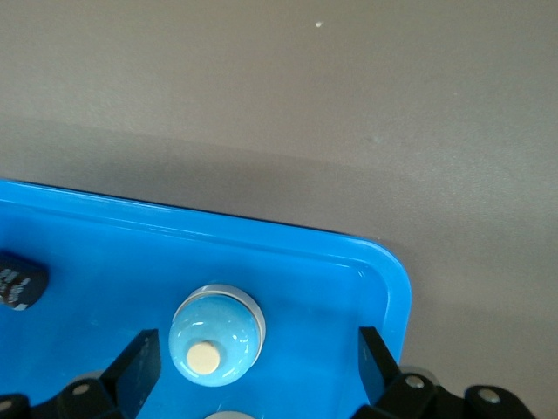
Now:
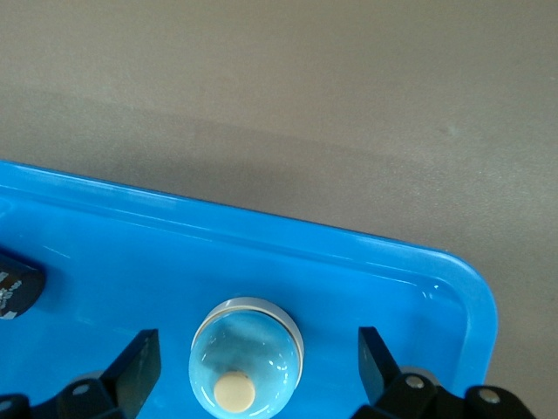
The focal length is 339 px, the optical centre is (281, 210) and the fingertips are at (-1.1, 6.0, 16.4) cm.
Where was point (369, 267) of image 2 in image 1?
[316, 256]
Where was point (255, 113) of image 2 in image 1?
[214, 131]
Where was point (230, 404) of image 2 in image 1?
[200, 368]
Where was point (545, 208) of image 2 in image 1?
[456, 200]
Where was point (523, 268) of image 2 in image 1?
[441, 250]
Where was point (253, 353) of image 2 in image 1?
[219, 329]
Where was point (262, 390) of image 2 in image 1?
[226, 357]
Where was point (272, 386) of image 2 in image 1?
[235, 354]
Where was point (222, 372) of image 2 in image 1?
[194, 343]
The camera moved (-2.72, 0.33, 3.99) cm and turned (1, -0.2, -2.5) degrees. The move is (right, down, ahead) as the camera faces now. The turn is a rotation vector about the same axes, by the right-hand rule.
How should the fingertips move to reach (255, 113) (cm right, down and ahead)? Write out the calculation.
Match in image 1: (214, 131)
Lens distortion: small
Without the rotation = (214, 131) rotated by (-1, 0.2, 2.5) degrees = (219, 134)
Parallax in x = 219 − 255 = -36 px
Pixels from centre = 219 − 281 = -62 px
Depth = (focal length × move right − pixels from centre × move ahead) ÷ parallax = (339 × (-2.72) − (-62) × 3.99) ÷ (-36) = (-922.08 − (-247.38)) ÷ (-36) = -674.7 ÷ (-36) = 18.7 cm
Right of the camera = (x − centre x) × depth ÷ focal length = (255 − 281) × 18.7 ÷ 339 = -1.4 cm
Down from the camera = (y − centre y) × depth ÷ focal length = (113 − 210) × 18.7 ÷ 339 = -5.4 cm
From the fingertips = (right, down, depth) − fingertips = (-1.4, -5.4, 18.7) − (-1.1, 6.0, 16.4) = (-0.3, -11.4, 2.3) cm
Between the fingers? no
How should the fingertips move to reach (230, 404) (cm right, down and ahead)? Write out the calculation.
Match in image 1: (200, 368)
Lens distortion: small
Without the rotation = (200, 368) rotated by (-1, 0.2, 2.5) degrees = (194, 371)
Parallax in x = 194 − 230 = -36 px
Pixels from centre = 194 − 281 = -87 px
Depth = (focal length × move right − pixels from centre × move ahead) ÷ parallax = (339 × (-2.72) − (-87) × 3.99) ÷ (-36) = (-922.08 − (-347.13)) ÷ (-36) = -574.95 ÷ (-36) = 16.0 cm
Right of the camera = (x − centre x) × depth ÷ focal length = (230 − 281) × 16.0 ÷ 339 = -2.4 cm
Down from the camera = (y − centre y) × depth ÷ focal length = (404 − 210) × 16.0 ÷ 339 = 9.2 cm
From the fingertips = (right, down, depth) − fingertips = (-2.4, 9.2, 16.0) − (-1.1, 6.0, 16.4) = (-1.3, 3.2, -0.4) cm
Between the fingers? no
